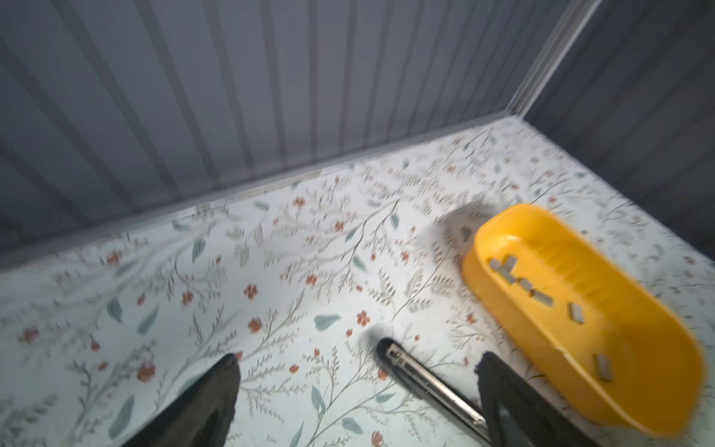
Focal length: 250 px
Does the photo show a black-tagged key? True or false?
false
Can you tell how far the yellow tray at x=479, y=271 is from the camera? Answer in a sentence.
The yellow tray at x=479, y=271 has a depth from the camera of 0.313 metres.
